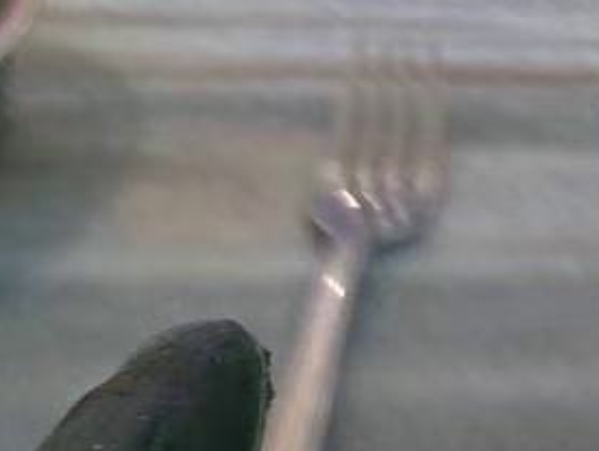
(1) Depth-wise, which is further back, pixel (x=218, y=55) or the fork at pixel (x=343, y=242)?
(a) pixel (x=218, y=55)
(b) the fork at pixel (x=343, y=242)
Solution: (a)
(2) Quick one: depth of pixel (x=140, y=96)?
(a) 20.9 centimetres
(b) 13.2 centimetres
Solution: (a)
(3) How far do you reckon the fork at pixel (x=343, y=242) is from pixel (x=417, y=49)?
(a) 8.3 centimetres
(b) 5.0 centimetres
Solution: (a)
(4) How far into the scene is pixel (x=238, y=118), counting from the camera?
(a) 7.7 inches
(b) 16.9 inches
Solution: (a)
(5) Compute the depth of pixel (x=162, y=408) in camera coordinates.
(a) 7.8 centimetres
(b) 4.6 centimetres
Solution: (a)
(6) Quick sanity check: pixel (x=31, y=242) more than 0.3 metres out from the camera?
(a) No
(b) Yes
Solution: (a)
